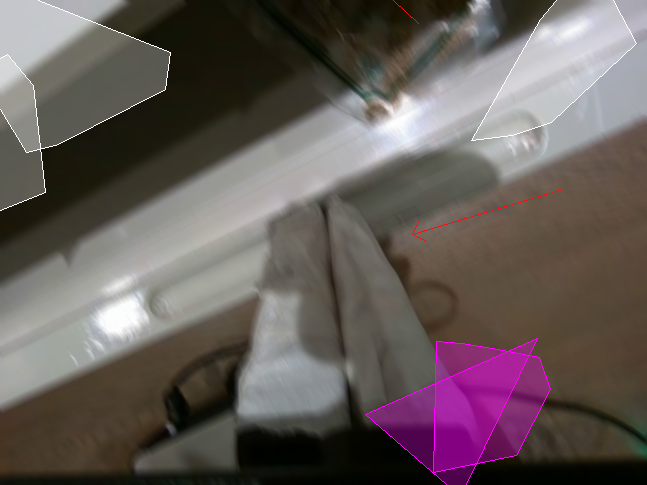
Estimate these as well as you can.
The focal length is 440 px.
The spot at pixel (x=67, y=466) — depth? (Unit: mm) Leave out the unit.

838

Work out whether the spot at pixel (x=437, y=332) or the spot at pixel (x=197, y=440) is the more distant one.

spot at pixel (x=437, y=332)

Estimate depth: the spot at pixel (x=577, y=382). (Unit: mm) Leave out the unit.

690

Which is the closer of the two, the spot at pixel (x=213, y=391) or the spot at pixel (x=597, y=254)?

spot at pixel (x=597, y=254)

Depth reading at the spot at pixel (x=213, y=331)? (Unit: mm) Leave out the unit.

740

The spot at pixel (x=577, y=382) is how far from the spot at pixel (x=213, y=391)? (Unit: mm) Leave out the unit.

587

